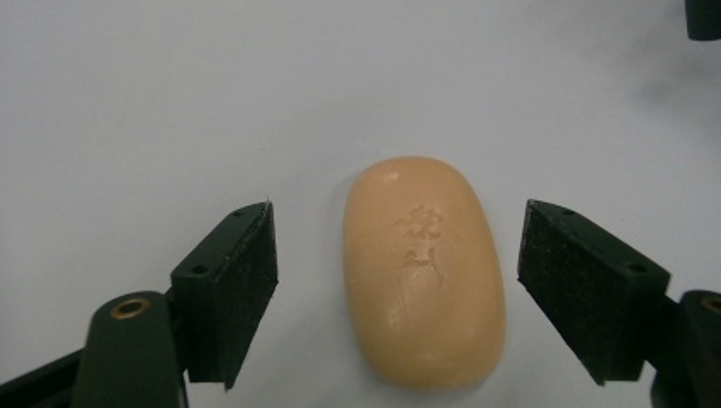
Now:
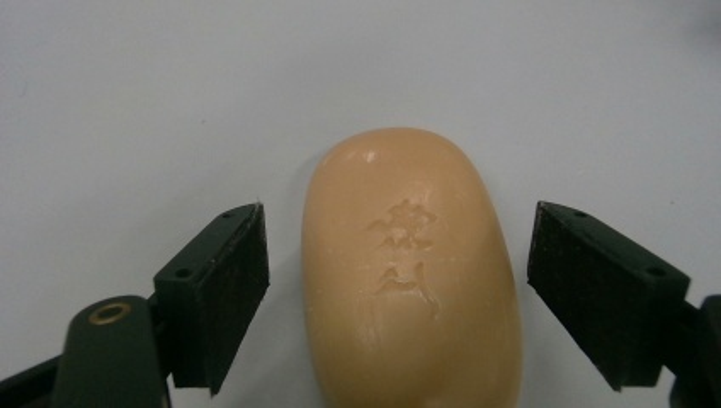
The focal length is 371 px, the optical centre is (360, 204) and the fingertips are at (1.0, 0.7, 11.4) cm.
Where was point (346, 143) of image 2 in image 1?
[374, 167]
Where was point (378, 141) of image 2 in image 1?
[399, 165]
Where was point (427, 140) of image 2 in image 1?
[436, 165]
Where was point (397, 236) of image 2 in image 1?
[415, 230]
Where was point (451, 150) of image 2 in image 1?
[454, 173]
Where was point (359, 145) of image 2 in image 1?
[385, 168]
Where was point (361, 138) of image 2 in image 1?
[386, 163]
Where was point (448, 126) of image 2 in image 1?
[451, 157]
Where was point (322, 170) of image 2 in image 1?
[357, 185]
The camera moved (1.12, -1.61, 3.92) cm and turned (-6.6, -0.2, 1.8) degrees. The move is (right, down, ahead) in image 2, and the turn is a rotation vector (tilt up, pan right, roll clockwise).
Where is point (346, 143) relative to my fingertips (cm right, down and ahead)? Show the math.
In image 1: (374, 167)
Lens distortion: small
With the camera's turn undone = (374, 167) rotated by (6.6, 0.2, -1.8) degrees = (374, 123)
Shift in x = 374 - 346 = 28 px
Pixels from centre = 374 - 360 = 14 px
Depth = (focal length * move right - pixels from centre * move ahead) / shift = (371 * 1.12 - 14 * 3.92) / 28 = (415.52 - 54.88) / 28 = 360.64 / 28 = 12.9 cm
Right of the camera = (x - centre x) * depth / focal length = (346 - 360) * 12.9 / 371 = -0.5 cm
Down from the camera = (y - centre y) * depth / focal length = (143 - 204) * 12.9 / 371 = -2.1 cm
Offset = (right, down, depth) - fingertips = (-0.5, -2.1, 12.9) - (1.0, 0.7, 11.4) = (-1.5, -2.8, 1.5) cm
Between the fingers? no
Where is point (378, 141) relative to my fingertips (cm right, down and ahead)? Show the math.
In image 1: (399, 165)
Lens distortion: small
With the camera's turn undone = (399, 165) rotated by (6.6, 0.2, -1.8) degrees = (399, 120)
Shift in x = 399 - 378 = 21 px
Pixels from centre = 399 - 360 = 39 px
Depth = (focal length * move right - pixels from centre * move ahead) / shift = (371 * 1.12 - 39 * 3.92) / 21 = (415.52 - 152.88) / 21 = 262.64 / 21 = 12.5 cm
Right of the camera = (x - centre x) * depth / focal length = (378 - 360) * 12.5 / 371 = 0.6 cm
Down from the camera = (y - centre y) * depth / focal length = (141 - 204) * 12.5 / 371 = -2.1 cm
Offset = (right, down, depth) - fingertips = (0.6, -2.1, 12.5) - (1.0, 0.7, 11.4) = (-0.4, -2.8, 1.1) cm
Between the fingers? no
